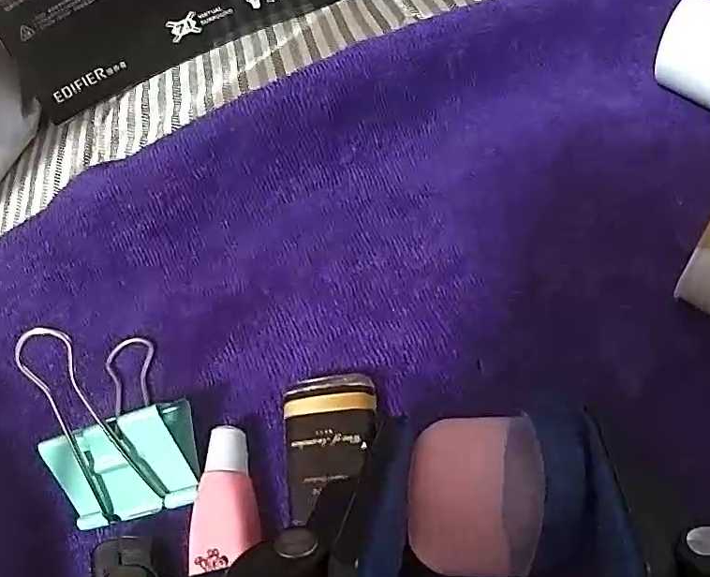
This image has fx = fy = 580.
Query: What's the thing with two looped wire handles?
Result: A binder clip
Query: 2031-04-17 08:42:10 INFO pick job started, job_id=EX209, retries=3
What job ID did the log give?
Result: EX209
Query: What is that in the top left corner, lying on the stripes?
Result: A black Edifier box
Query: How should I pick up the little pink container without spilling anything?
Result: Hold it gently around its body without squeezing, and check that the cap is on tight.
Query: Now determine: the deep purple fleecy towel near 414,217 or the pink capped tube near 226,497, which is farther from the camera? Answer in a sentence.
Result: It's the deep purple fleecy towel.
